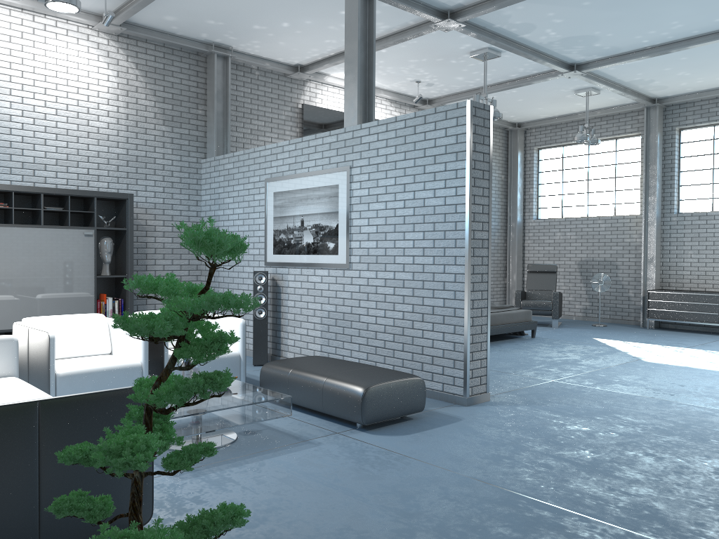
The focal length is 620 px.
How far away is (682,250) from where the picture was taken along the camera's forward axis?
424 inches

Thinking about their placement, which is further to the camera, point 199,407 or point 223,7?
point 223,7

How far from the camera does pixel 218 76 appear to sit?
8.28 m

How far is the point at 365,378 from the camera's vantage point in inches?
177

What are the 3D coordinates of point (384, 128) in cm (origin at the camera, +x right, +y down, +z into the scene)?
(23, -131, 578)

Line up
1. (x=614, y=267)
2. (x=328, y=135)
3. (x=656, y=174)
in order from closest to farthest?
1. (x=328, y=135)
2. (x=656, y=174)
3. (x=614, y=267)

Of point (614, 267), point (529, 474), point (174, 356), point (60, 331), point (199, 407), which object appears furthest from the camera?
point (614, 267)

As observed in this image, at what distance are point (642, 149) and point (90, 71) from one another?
9.17m

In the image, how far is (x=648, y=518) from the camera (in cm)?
294

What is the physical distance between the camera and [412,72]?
9.41m

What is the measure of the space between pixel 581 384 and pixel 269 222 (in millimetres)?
3762

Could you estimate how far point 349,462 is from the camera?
12.1 feet

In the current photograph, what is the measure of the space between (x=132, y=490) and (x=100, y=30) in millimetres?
7009

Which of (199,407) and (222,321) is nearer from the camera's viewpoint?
(199,407)

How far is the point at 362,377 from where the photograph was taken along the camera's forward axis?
4.53m

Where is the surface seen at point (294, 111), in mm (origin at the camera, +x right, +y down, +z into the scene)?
(-980, -2379, 9396)

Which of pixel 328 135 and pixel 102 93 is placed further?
pixel 102 93

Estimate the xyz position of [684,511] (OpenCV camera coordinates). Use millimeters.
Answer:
(1577, 1175, 3024)

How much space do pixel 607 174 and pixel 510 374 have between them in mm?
6952

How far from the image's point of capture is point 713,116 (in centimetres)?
1038

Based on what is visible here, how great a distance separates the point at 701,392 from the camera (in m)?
5.70

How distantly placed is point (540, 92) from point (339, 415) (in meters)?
7.91

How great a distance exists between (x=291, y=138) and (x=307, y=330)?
379 cm
